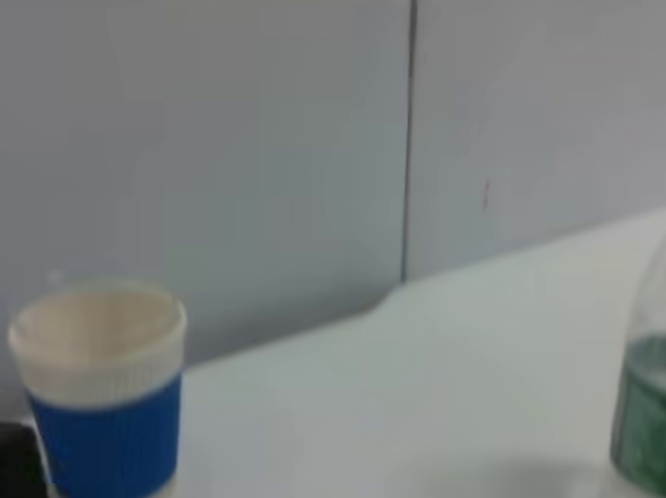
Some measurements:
the depth at pixel column 211, row 81? I need it in inches. Just the number. 21.8
What depth does the camera see pixel column 662, row 455 at? I need it in inches. Just the number. 16.3
Of pixel column 472, row 376 and pixel column 577, row 134, which has the smaller depth? pixel column 472, row 376
What's the range from the camera to pixel column 17, row 333? I need it in inches. Just the number. 17.0
Which is closer: pixel column 235, row 35, pixel column 535, row 87? pixel column 235, row 35
If you stretched a string from pixel column 211, row 81 straight to pixel column 535, row 87, how long would it be? I need it in inches. Just the number. 11.4
